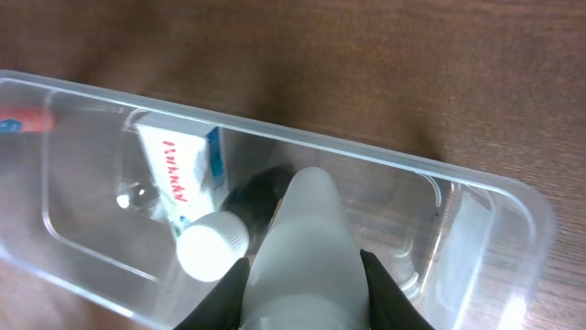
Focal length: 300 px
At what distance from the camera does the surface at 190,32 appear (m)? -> 0.253 metres
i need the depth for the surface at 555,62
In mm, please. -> 186 millimetres
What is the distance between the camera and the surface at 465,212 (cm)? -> 21.2 centimetres
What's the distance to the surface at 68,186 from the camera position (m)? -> 0.317 metres
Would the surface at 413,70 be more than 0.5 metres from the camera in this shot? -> no
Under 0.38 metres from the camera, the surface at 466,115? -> yes
